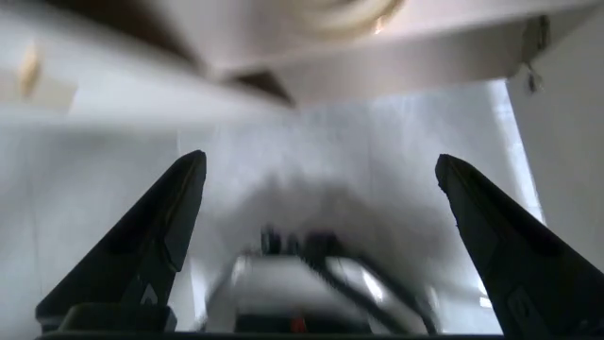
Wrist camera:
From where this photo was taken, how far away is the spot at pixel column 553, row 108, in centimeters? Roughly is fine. 36 cm
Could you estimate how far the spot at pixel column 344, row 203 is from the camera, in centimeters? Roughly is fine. 75 cm
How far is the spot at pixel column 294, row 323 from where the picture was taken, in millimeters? 547 mm
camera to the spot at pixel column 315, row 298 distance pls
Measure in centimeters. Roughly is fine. 53 cm
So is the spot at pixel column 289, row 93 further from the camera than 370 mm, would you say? yes
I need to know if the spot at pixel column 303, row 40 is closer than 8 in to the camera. no
